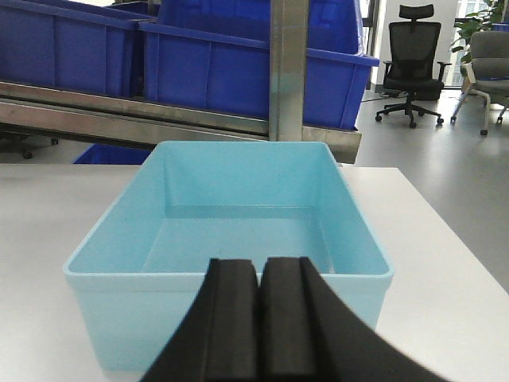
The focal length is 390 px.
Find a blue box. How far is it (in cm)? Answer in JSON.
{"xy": [238, 211], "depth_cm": 56.2}
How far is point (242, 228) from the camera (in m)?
0.523
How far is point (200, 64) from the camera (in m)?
0.744
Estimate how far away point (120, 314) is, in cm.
29.6
